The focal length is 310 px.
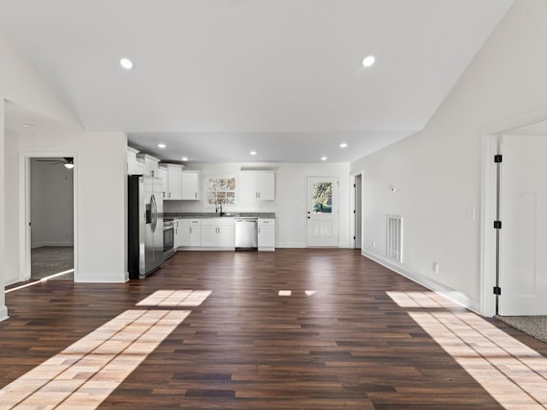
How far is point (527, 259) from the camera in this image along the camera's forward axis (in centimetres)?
343

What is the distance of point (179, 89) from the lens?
12.9ft

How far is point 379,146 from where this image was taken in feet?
20.3

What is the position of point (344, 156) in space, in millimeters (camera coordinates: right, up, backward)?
(1662, 1154, -7377)

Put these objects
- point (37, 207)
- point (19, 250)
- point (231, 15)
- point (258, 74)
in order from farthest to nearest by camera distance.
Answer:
point (37, 207), point (19, 250), point (258, 74), point (231, 15)

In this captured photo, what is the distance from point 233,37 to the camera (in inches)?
130

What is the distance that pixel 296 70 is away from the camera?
145 inches

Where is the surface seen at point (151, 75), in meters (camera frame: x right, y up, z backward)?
(-1.48, 1.57, -3.71)

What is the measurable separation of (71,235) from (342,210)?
779cm

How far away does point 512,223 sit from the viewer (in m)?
3.42

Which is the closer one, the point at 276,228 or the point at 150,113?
the point at 150,113

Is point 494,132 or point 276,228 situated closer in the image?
point 494,132

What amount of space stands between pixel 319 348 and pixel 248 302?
138cm

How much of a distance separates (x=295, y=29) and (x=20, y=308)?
14.5 feet

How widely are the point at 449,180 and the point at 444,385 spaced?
272 cm

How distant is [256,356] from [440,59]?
3.67 meters

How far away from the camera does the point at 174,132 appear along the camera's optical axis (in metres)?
4.77

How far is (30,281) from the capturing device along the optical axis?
4798 mm

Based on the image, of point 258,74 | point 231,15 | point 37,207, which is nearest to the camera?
point 231,15

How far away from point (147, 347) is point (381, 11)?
3.78 m

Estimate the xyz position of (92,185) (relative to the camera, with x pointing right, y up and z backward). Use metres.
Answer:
(-2.82, 0.30, -4.73)

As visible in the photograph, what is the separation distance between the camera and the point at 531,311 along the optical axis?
3.44m

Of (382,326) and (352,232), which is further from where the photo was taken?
(352,232)
